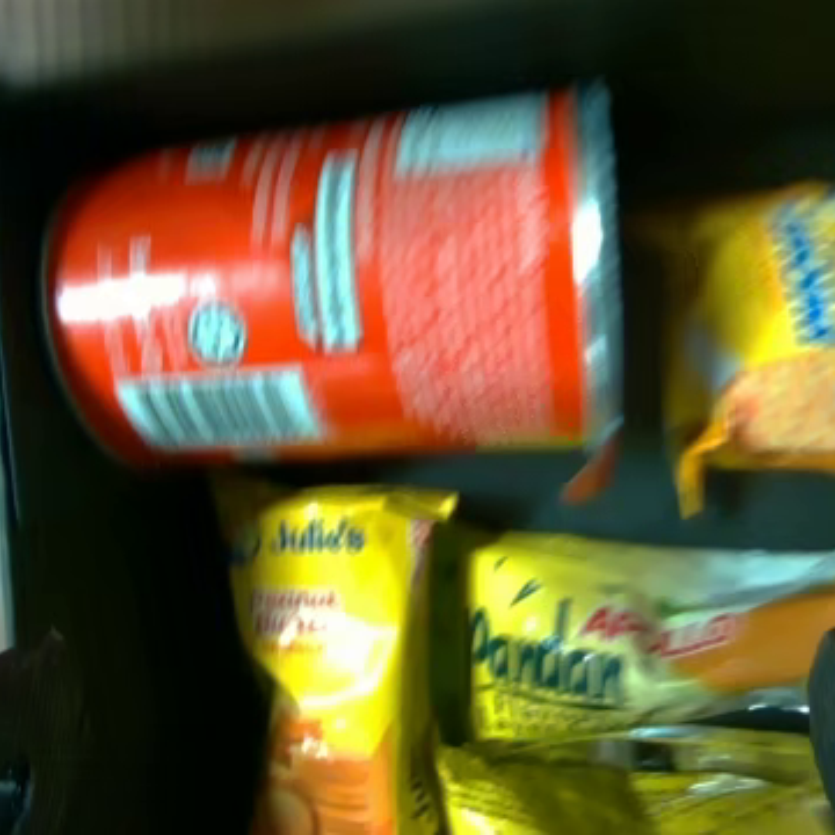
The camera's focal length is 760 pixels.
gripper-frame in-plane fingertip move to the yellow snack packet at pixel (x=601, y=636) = right: 3cm, down: 3cm
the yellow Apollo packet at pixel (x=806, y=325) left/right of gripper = right
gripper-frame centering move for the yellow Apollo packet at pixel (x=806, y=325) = right: 7cm, up: 3cm
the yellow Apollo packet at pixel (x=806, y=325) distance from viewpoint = 14cm
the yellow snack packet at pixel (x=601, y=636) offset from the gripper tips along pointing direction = 5cm
